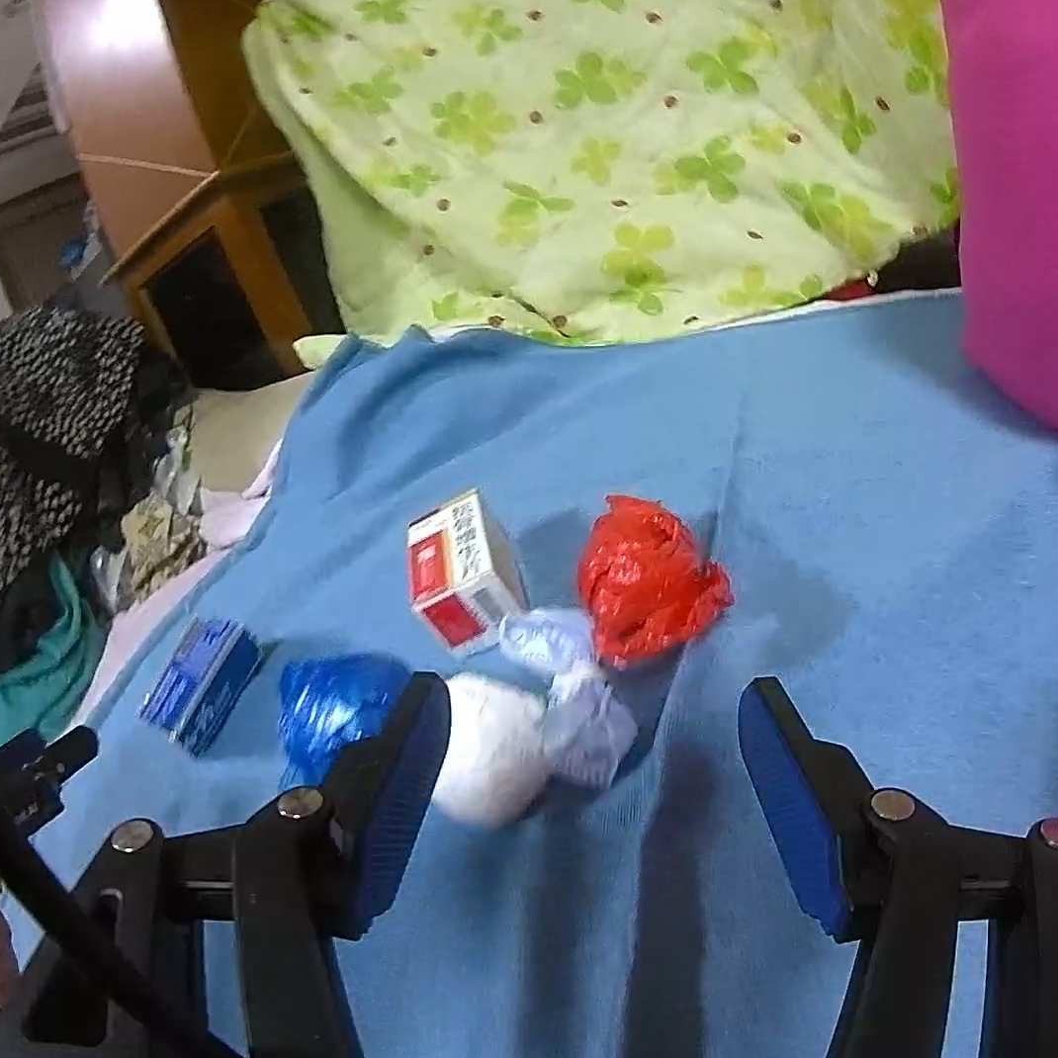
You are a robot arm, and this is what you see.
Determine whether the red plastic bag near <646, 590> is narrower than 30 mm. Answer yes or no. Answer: no
